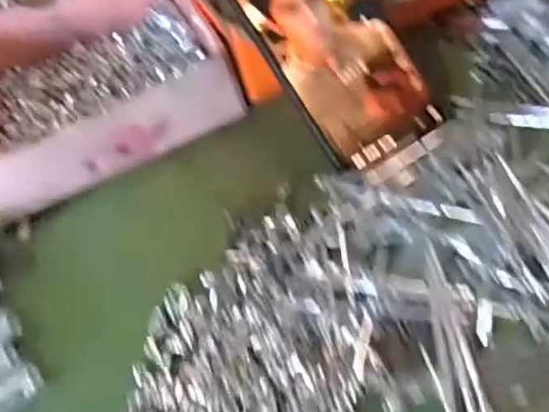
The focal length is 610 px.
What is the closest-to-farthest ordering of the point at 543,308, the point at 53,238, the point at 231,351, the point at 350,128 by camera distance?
the point at 543,308, the point at 231,351, the point at 350,128, the point at 53,238

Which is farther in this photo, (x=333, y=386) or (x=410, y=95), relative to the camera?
(x=410, y=95)

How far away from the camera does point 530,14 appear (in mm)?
377

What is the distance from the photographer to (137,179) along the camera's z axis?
0.39 meters

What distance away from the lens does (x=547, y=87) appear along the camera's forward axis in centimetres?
35.5

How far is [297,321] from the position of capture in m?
0.31

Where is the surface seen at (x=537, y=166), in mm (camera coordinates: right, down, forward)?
(141, -21, 314)

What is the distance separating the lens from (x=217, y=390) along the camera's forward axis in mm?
305

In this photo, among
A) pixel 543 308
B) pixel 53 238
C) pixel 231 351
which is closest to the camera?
pixel 543 308

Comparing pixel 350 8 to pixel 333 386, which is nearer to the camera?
pixel 333 386

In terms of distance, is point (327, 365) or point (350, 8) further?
point (350, 8)

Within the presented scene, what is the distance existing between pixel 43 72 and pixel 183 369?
0.820ft

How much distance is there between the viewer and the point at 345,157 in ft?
1.14

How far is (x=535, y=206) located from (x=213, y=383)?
185 mm

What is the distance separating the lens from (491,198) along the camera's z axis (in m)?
0.31

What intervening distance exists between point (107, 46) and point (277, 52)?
158mm

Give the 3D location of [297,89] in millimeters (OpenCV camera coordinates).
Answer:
(14, -67, 350)

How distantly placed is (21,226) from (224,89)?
15.0cm

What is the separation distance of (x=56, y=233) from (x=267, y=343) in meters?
0.16

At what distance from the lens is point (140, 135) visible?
382 mm

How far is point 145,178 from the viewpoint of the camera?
0.39m

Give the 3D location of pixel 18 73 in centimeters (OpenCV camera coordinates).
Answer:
(-18.1, -9.5, 45.0)

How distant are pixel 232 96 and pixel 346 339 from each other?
0.568 feet
